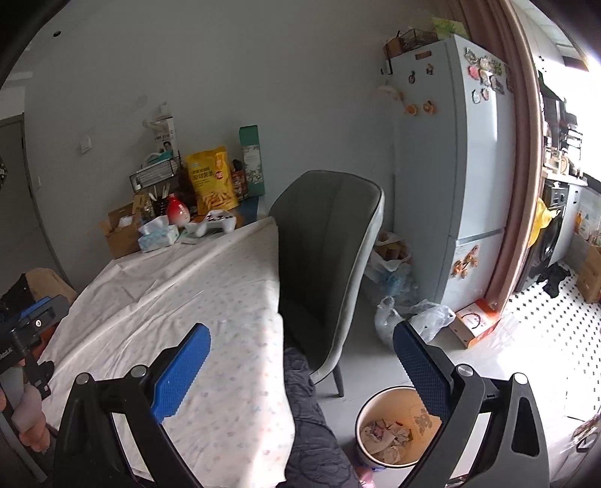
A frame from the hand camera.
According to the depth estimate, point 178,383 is 7.3 cm from the camera.
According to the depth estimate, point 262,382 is 29.3 cm from the camera.
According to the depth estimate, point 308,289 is 78.0 cm from the camera.
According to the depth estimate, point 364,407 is 49.6 cm from the camera.
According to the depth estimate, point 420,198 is 101.3 cm from the camera.
